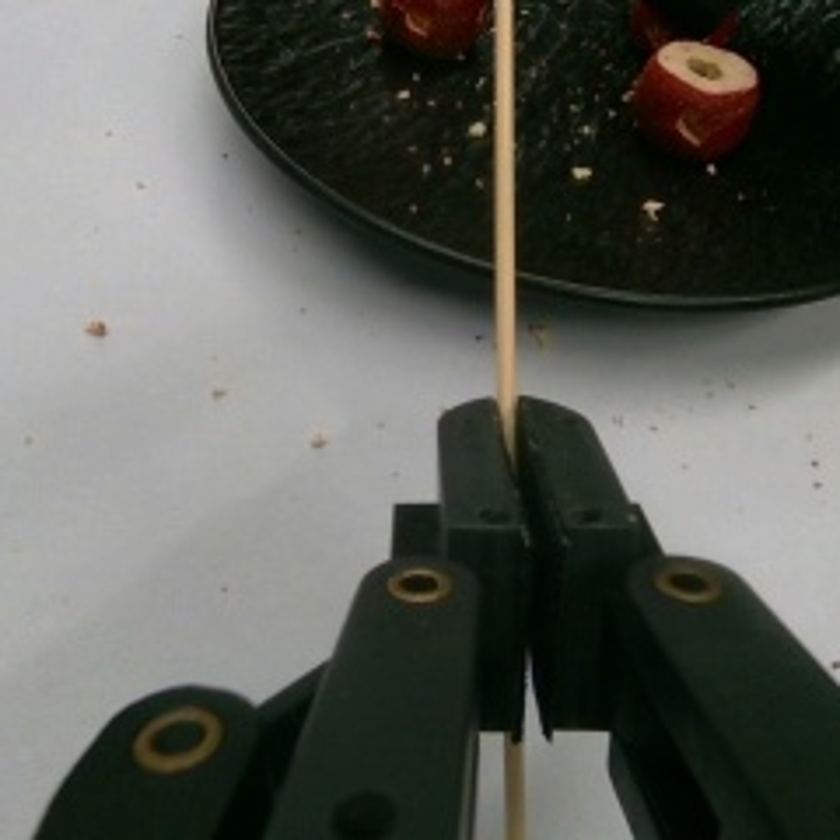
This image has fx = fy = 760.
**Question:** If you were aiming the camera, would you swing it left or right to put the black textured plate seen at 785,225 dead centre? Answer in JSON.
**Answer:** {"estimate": "right"}

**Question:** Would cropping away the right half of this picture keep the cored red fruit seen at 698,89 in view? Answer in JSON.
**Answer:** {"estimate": "no"}

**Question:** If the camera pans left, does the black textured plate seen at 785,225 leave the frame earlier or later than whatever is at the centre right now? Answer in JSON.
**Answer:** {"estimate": "earlier"}

